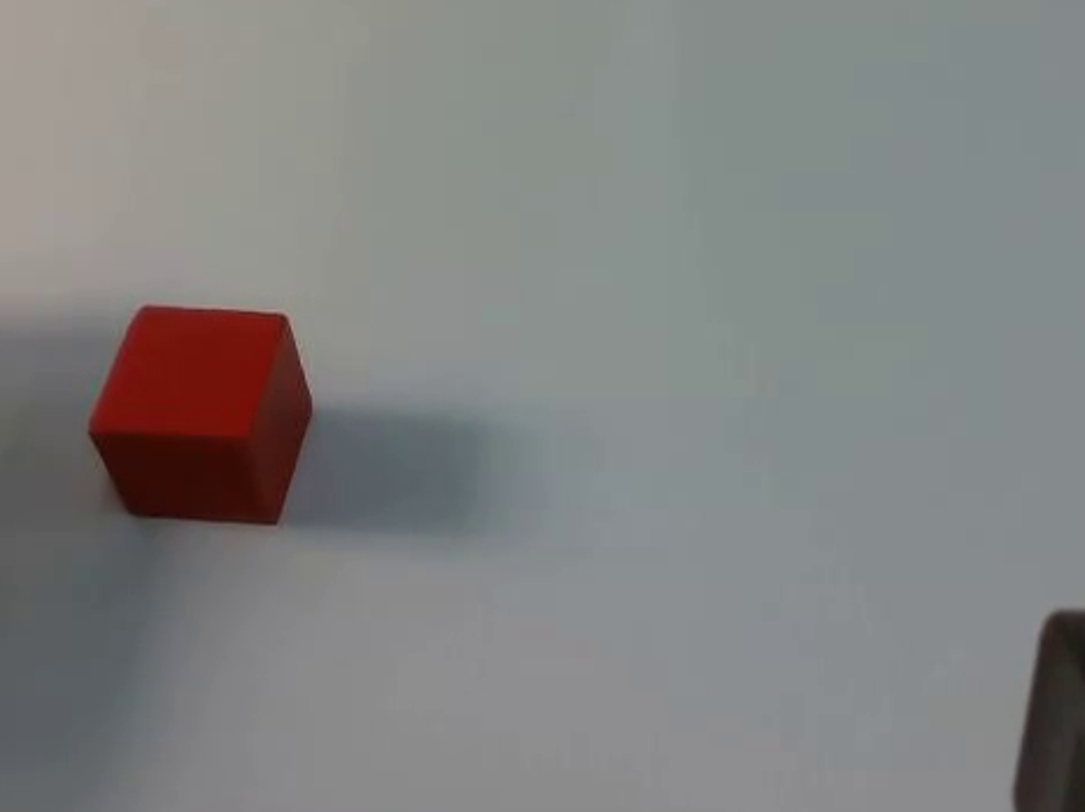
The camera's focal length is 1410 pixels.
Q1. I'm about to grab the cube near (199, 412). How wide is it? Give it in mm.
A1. Approx. 70 millimeters.

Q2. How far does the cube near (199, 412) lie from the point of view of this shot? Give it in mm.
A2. Approx. 428 millimeters.

